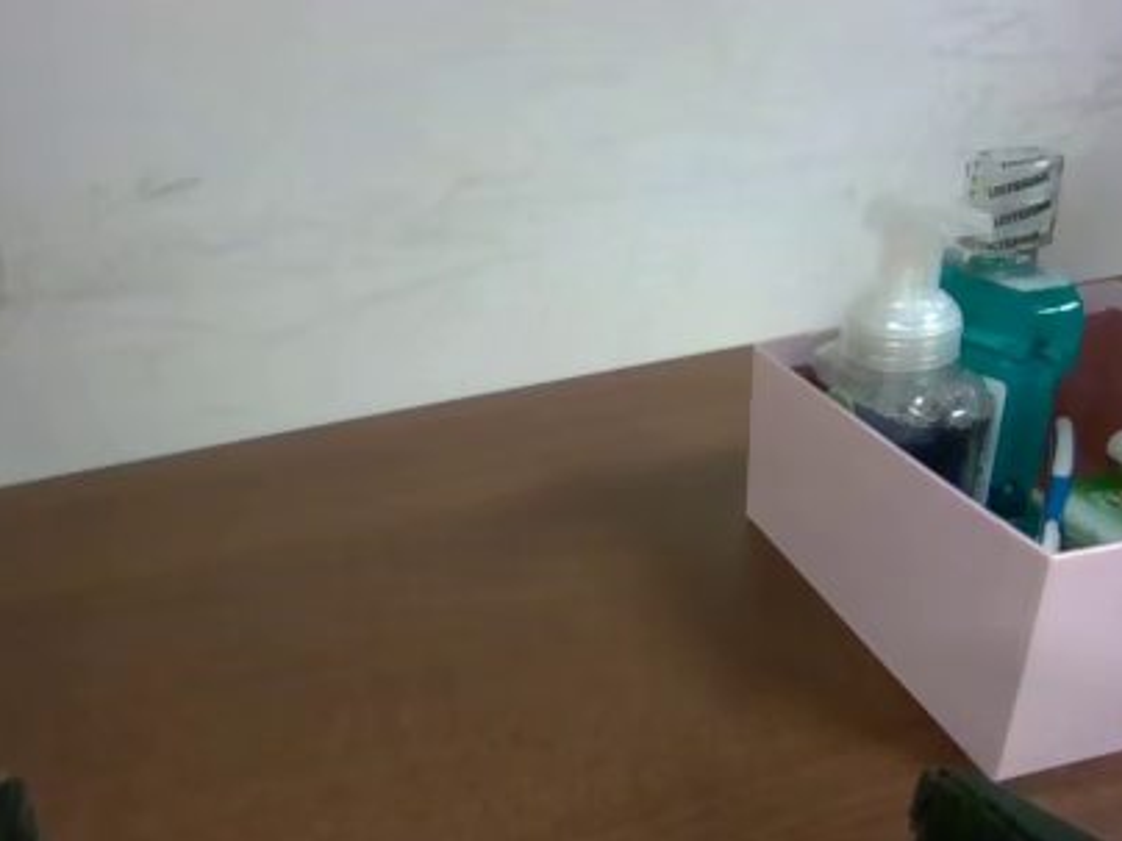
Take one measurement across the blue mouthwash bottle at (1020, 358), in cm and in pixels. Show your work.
Physical size ≈ 13.0 cm
Edge pixels: (993, 150), (1036, 480)
Size in pixels = √((1036 - 993)² + (480 - 150)²) = 333 px
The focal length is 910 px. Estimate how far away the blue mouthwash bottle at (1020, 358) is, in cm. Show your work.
Depth = focal length × physical size / size in pixels = 910 × 13.0 / 333 = 35.5 cm
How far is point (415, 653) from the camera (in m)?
0.394
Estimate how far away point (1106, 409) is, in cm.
46.2
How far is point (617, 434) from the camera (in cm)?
55.8
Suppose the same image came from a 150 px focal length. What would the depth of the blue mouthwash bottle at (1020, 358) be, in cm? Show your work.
Depth = focal length × physical size / size in pixels = 150 × 13.0 / 333 = 5.9 cm
